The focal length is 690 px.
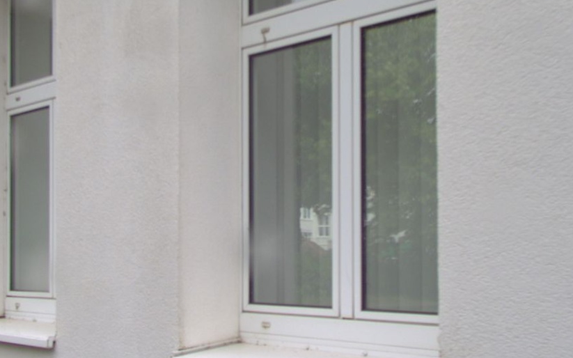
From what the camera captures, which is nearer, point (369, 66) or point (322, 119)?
point (369, 66)

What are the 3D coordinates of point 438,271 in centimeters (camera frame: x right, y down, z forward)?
(64, 38, 300)

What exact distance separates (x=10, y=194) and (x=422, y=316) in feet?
8.99

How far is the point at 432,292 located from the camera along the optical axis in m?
2.99

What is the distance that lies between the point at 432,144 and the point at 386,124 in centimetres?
37

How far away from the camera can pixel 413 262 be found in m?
2.94

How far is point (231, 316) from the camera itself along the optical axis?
297 centimetres

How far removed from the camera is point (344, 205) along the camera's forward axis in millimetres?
3456

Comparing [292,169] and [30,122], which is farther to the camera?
[30,122]

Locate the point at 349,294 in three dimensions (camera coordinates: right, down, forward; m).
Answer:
(0.25, 0.45, 2.79)

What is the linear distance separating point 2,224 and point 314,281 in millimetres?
2132

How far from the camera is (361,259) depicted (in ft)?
9.12

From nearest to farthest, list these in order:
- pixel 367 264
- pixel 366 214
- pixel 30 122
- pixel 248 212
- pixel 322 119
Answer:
pixel 367 264, pixel 248 212, pixel 366 214, pixel 322 119, pixel 30 122

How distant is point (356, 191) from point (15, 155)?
246 centimetres

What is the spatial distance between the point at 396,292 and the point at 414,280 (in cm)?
28

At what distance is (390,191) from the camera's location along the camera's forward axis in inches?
131

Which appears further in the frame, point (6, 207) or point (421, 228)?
point (6, 207)

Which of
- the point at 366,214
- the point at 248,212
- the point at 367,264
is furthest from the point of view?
the point at 366,214

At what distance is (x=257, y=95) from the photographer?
3.17 metres

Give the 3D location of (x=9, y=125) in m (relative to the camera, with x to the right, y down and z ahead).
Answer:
(-1.77, -0.34, 4.34)

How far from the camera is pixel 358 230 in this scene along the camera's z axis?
9.18ft

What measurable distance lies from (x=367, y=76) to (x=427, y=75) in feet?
1.22

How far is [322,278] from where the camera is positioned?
137 inches
